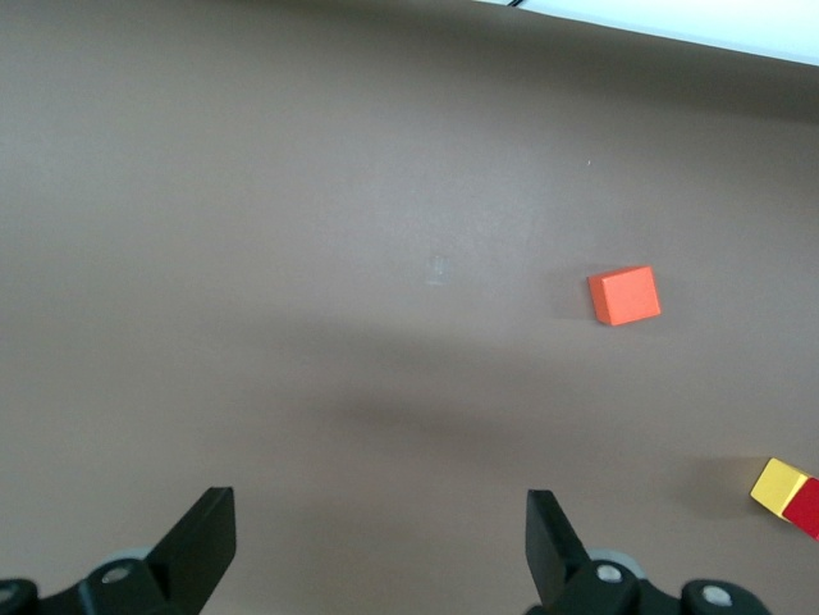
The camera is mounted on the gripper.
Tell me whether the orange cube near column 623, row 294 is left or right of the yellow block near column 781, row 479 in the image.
Left
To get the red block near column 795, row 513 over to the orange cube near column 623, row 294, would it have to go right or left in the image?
Left
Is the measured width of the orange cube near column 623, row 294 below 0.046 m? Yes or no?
No
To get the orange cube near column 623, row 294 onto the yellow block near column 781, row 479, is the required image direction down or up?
Down
